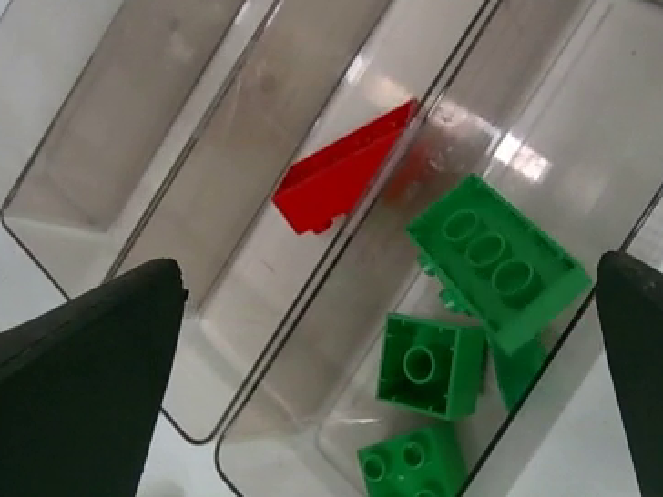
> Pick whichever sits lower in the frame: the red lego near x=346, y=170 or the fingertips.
the fingertips
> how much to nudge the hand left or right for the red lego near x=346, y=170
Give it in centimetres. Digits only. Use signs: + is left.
2.0
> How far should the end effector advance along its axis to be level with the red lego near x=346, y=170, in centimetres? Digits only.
9.7
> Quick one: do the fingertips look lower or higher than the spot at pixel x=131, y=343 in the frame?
higher
